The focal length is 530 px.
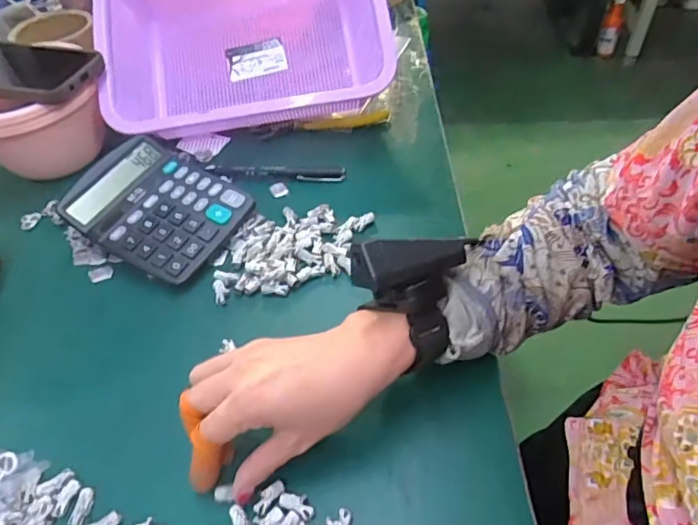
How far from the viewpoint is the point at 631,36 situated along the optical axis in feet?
7.383

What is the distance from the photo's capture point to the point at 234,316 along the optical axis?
1.462 ft

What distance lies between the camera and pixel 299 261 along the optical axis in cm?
46.9

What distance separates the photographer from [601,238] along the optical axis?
1.187 feet

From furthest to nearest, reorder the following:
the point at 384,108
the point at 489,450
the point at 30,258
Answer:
the point at 384,108, the point at 30,258, the point at 489,450

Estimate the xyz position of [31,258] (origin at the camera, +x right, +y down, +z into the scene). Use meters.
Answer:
(-0.302, -0.004, 0.507)

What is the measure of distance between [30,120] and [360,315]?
39.4cm

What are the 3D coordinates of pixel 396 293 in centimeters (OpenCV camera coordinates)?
(2.9, 1.9, 32.4)

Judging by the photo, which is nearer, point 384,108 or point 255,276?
point 255,276

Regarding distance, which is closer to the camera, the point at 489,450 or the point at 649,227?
the point at 649,227

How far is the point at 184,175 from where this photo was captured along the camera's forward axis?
52.0 centimetres

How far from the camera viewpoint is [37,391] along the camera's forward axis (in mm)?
406

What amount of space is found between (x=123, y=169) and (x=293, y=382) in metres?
0.325

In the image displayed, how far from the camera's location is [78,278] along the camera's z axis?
48.6cm

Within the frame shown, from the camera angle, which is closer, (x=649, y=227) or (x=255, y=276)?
(x=649, y=227)

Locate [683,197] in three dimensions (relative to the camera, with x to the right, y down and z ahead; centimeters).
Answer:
(18.2, -3.5, 28.9)

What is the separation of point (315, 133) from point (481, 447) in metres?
0.388

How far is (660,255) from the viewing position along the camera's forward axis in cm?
33.1

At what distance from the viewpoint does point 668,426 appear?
0.266m

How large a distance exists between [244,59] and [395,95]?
0.188 m

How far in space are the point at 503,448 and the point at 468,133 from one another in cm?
166.5

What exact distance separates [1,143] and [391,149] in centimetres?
39.4

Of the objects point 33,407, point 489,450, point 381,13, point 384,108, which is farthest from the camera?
point 384,108
